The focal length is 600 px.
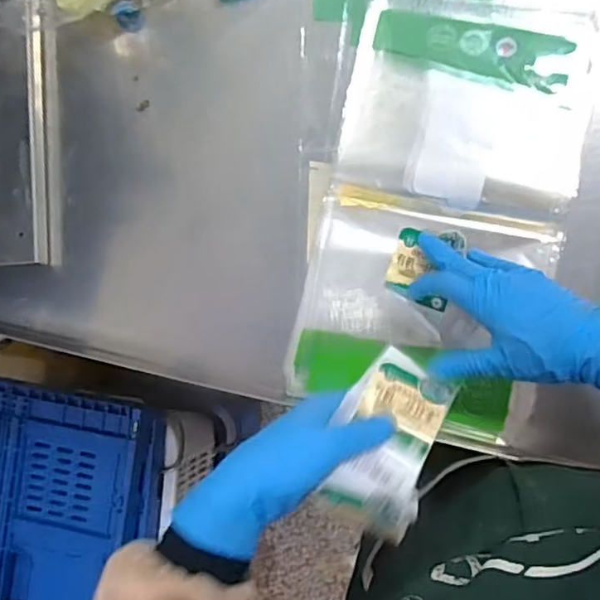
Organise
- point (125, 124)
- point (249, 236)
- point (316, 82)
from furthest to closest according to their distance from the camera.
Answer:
point (249, 236) → point (125, 124) → point (316, 82)

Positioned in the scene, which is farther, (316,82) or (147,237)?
(147,237)

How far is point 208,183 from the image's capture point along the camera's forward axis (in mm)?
1065

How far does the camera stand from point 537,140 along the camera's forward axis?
508 millimetres

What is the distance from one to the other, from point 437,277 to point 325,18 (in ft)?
0.886

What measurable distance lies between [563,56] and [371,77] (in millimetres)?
167

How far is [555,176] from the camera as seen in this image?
1.639 feet

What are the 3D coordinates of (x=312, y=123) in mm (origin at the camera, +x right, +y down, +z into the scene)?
(14, -171, 589)

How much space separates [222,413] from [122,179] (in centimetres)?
47.1

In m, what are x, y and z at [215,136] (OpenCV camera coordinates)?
(-0.138, -0.271, 1.018)

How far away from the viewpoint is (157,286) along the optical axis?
1.067 meters

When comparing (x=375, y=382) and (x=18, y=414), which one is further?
(x=18, y=414)

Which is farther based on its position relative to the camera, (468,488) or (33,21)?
(33,21)

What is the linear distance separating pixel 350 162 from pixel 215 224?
1.805 ft

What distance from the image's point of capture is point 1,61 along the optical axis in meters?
0.623

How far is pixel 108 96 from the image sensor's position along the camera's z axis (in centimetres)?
92.5

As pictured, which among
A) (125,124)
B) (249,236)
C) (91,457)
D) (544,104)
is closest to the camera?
(544,104)

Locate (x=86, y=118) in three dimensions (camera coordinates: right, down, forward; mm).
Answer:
(-313, -267, 916)

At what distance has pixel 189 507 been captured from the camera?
0.384 m

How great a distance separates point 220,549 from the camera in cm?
38.0

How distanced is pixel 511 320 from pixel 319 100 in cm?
28.5

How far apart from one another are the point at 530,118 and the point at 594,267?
140 millimetres

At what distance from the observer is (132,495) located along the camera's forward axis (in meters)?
0.811
